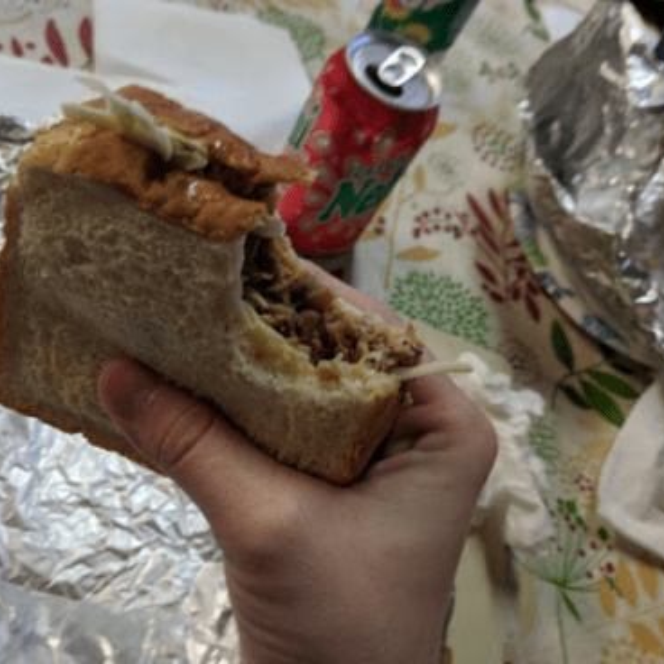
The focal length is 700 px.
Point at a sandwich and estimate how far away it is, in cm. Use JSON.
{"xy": [183, 289], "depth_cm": 19.4}
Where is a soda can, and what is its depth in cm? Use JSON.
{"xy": [358, 139], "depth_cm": 29.7}
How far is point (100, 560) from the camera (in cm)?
28.5
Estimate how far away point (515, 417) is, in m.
0.341
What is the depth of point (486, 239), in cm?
43.1
